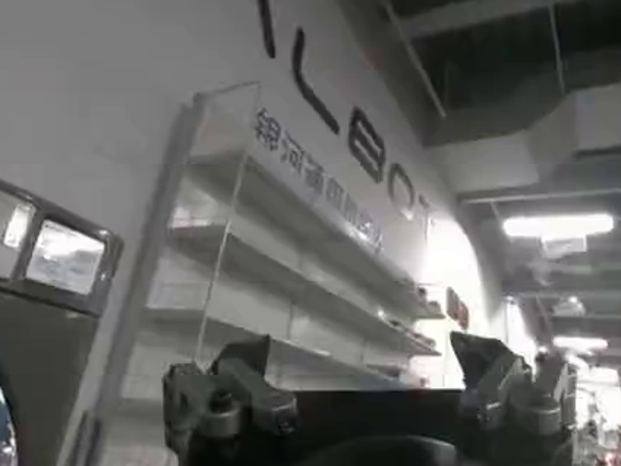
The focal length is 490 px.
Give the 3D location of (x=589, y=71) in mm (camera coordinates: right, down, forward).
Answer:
(2865, -1660, 4762)

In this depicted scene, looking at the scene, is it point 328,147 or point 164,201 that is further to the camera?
point 328,147

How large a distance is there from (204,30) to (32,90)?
37.46 inches

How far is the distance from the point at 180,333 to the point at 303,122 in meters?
1.68

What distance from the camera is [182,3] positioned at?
222.7cm

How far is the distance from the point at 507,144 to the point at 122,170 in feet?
14.42

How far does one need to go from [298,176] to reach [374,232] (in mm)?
1240

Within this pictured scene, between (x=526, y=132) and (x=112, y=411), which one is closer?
(x=112, y=411)

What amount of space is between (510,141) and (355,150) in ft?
7.42

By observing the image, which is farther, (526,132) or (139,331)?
(526,132)

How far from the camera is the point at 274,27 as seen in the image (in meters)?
2.85

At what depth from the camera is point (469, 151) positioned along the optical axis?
541.5 centimetres

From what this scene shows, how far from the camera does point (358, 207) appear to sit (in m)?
3.79

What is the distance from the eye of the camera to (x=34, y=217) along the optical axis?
2.251ft

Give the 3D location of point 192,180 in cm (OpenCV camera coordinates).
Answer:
(-50.2, -22.3, 212.1)

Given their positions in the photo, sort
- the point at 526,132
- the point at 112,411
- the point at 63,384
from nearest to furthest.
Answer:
the point at 63,384
the point at 112,411
the point at 526,132

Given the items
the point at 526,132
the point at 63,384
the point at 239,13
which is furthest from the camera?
the point at 526,132

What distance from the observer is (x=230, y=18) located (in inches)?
99.25

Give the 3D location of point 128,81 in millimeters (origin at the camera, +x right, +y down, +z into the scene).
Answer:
(-718, -599, 1962)

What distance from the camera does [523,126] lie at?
496.5 cm

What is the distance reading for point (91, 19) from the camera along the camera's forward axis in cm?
183.3

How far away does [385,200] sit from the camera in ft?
14.13

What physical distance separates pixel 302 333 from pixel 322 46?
195.1 centimetres
